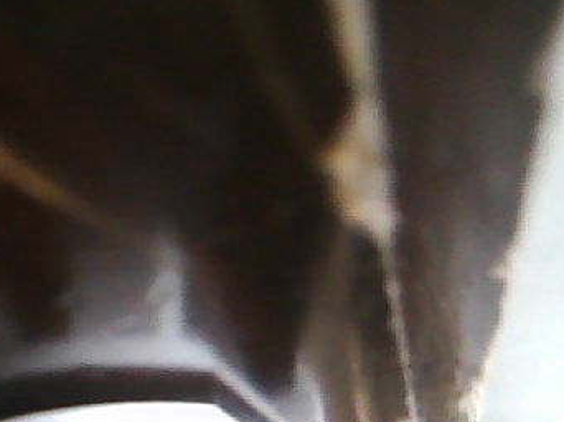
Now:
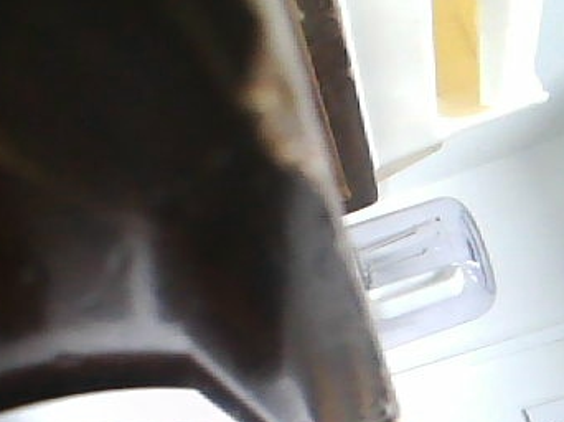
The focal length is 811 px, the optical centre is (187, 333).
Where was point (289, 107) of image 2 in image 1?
moved
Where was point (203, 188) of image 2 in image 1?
moved
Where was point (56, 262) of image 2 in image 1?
moved
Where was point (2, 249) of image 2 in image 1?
moved
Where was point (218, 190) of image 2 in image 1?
moved
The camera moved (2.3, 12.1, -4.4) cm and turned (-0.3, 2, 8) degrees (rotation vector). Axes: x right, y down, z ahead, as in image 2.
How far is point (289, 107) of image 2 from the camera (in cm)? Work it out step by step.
Same point in image 1: it moved, so can't triangulate
Depth: about 6.1 cm
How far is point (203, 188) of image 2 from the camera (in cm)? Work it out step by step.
Same point in image 1: it moved, so can't triangulate
Depth: about 6.6 cm
